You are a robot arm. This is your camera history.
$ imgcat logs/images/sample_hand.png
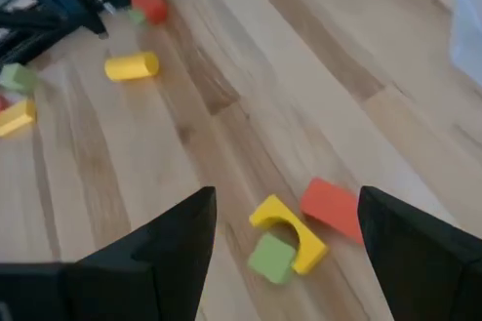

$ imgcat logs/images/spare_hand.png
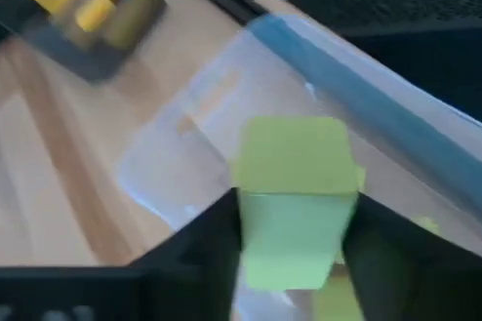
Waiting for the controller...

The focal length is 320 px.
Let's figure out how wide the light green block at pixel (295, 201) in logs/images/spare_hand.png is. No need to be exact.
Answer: approx. 0.03 m
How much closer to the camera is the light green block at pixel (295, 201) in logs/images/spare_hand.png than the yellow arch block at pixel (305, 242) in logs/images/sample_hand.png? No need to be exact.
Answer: 0.16 m
